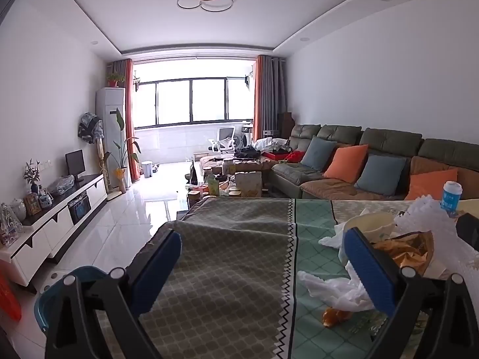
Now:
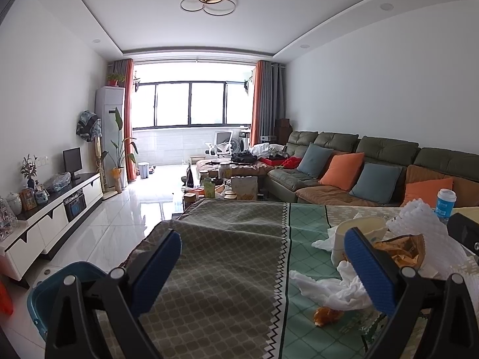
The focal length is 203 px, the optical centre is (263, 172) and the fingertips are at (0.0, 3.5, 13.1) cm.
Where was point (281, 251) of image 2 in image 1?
[287, 250]
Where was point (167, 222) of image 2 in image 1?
[171, 223]
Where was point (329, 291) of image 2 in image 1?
[338, 292]
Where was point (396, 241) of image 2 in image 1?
[405, 238]
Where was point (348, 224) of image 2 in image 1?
[354, 221]
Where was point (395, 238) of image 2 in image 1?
[404, 235]
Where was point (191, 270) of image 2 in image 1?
[197, 272]
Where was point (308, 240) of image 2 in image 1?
[315, 237]
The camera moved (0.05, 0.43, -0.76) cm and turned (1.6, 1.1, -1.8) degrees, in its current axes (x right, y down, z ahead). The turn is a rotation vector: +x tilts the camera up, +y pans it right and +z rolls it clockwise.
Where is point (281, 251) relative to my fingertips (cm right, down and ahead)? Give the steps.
In image 1: (287, 250)
Lens distortion: small
Corrected for the turn = (287, 250) rotated by (-1.6, -1.1, 1.8) degrees = (281, 257)
Shift in y = 257 − 251 = 6 px, too small to triangulate
Depth ≈ 29.7 cm
Right of the camera ≈ 2.7 cm
Down from the camera ≈ 12.2 cm
From the fingertips = (right, down, depth) − fingertips = (2.7, 12.2, 29.7) − (0.0, 3.5, 13.1) = (2.7, 8.7, 16.6) cm
Between the fingers? no
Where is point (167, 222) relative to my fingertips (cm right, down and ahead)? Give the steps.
In image 1: (171, 223)
Lens distortion: too large to triangulate
Depth ≈ 32.1 cm
Right of the camera ≈ -16.9 cm
Down from the camera ≈ 8.7 cm
From the fingertips = (right, down, depth) − fingertips = (-16.9, 8.7, 32.1) − (0.0, 3.5, 13.1) = (-16.9, 5.2, 19.0) cm
Between the fingers? no
